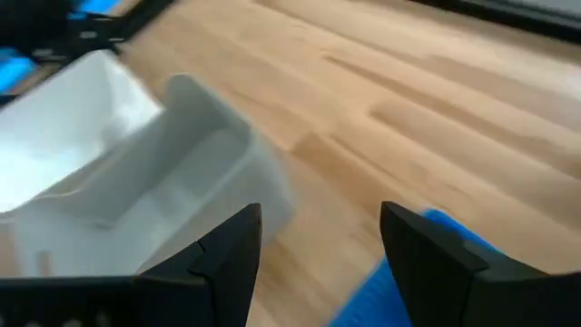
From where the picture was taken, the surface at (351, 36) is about forty-one centimetres away.
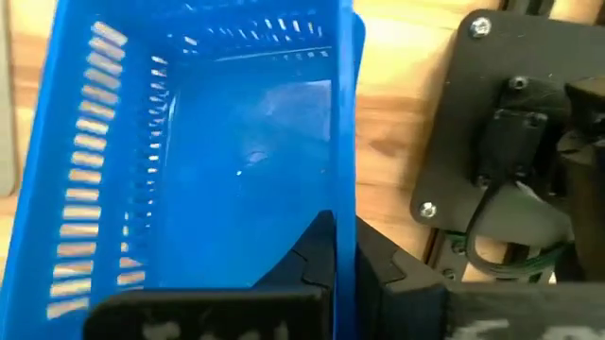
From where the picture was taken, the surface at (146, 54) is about eighteen centimetres away.
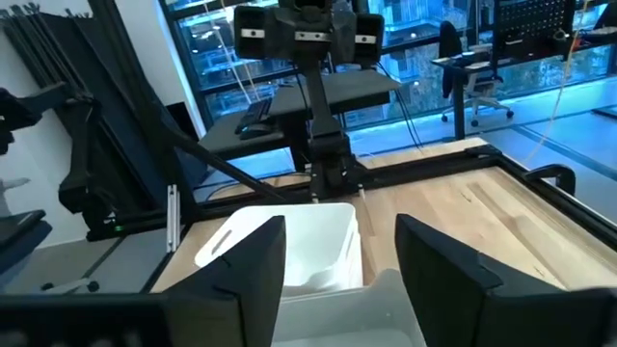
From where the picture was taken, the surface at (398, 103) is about three hundred forty-nine centimetres away.
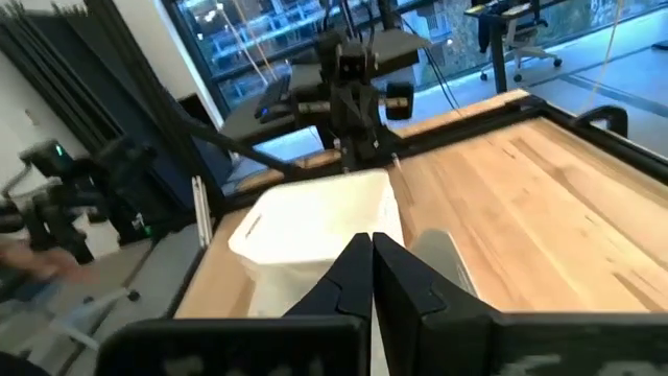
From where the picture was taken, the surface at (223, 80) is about three hundred sixty-four centimetres away.
